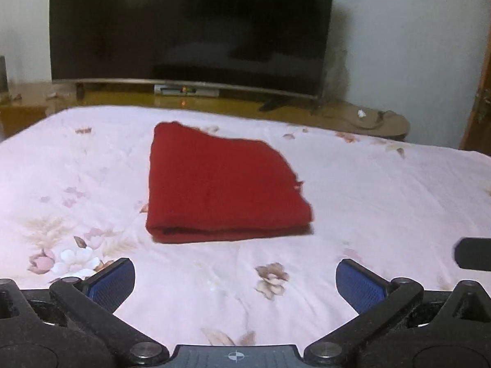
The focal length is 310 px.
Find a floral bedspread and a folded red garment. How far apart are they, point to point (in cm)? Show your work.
Floral bedspread: pixel (31, 170), depth: about 47.7 cm
Folded red garment: pixel (220, 187), depth: about 47.8 cm
Difference in the image plane: about 36.0 cm
Depth difference = 47.8 - 47.7 = 0.1 cm
Straight-line distance = sqrt(difference in the image plane^2 + depth difference^2) = sqrt(36.0^2 + 0.1^2) = 36.0 cm
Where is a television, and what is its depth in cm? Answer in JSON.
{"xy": [195, 10], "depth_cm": 104.6}
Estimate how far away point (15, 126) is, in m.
1.218
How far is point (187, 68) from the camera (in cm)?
117.2
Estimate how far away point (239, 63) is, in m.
1.156
